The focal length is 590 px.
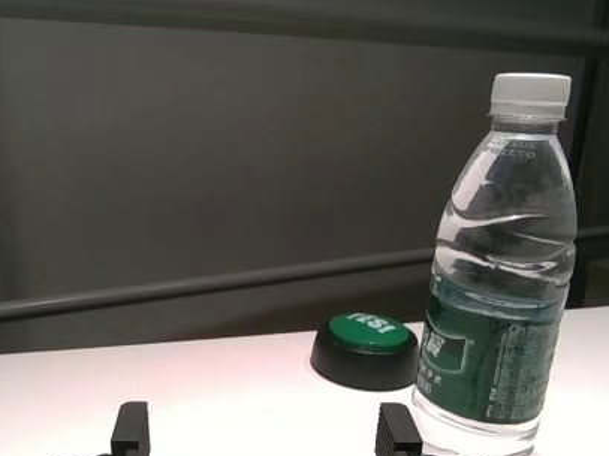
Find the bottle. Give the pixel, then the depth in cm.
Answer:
[499,305], 27.1 cm

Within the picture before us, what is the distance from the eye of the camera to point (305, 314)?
3.681 feet

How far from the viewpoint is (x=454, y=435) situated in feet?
0.948

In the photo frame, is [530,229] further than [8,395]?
No

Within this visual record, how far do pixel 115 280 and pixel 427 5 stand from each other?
0.724 m

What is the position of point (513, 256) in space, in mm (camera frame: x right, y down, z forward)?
(90, 13, 268)

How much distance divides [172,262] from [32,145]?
28.7 centimetres

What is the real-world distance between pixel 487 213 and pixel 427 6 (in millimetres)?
913

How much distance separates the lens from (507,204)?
0.883ft

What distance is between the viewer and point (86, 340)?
2.990ft

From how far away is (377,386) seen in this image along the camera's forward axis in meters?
0.442

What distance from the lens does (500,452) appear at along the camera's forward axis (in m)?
0.284

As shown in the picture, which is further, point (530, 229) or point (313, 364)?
point (313, 364)

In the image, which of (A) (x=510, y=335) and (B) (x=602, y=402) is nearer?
(A) (x=510, y=335)

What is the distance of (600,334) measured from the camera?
593 mm

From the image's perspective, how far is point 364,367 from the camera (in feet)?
1.447

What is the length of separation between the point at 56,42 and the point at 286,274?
45.4cm

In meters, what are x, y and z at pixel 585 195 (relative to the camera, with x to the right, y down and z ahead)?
(0.620, -0.071, 1.388)
